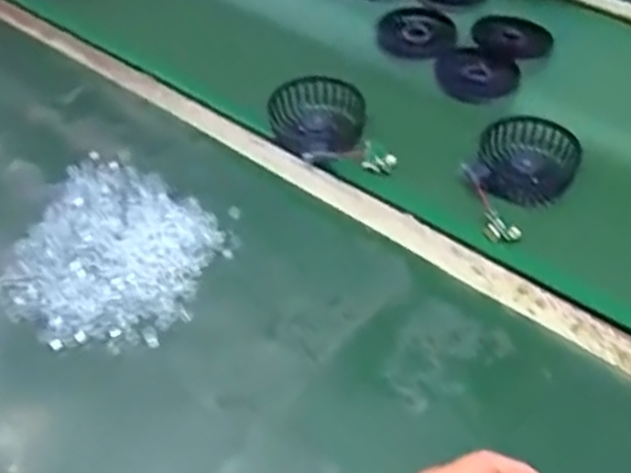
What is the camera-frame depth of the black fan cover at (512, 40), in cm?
76.6
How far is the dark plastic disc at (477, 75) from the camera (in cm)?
73.6
